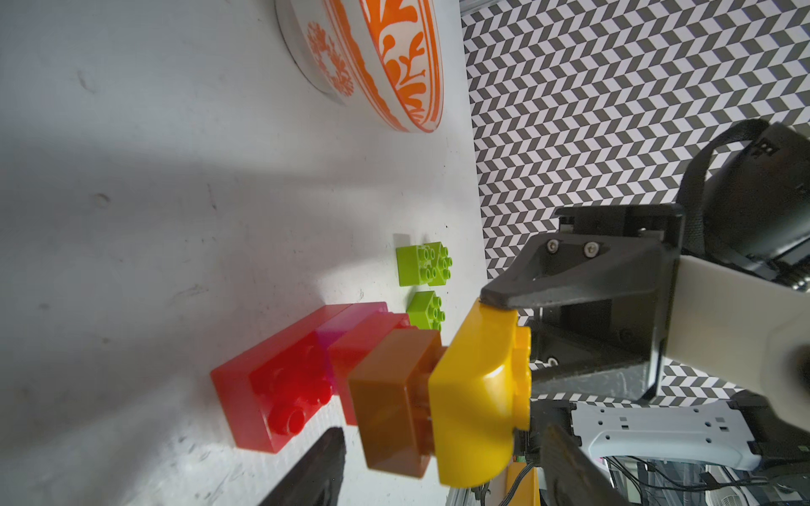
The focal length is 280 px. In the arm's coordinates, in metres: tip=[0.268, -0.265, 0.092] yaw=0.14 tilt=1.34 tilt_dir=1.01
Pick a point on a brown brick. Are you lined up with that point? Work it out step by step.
Brown brick: at (390, 412)
Spot straight below the gripper: (431, 433)
Error right in the picture ≈ -0.020 m
Error up in the picture ≈ 0.008 m
Picture right, in the arm's axes = (cos(yaw), sin(yaw)) = (cos(0.14), sin(0.14)) = (0.990, 0.140)
Picture up, in the arm's axes = (-sin(yaw), cos(yaw)) = (-0.140, 0.990)
Move = error right × picture right + error up × picture up = -0.020 × (0.990, 0.140) + 0.008 × (-0.140, 0.990) = (-0.021, 0.005) m
Goal = tip + move = (0.268, -0.265) + (-0.021, 0.005) = (0.247, -0.260) m
Length of the move = √((-0.021)² + 0.005²) = 0.022 m
Lined up (within 0.02 m)? 0.022 ≥ 0.02, so no
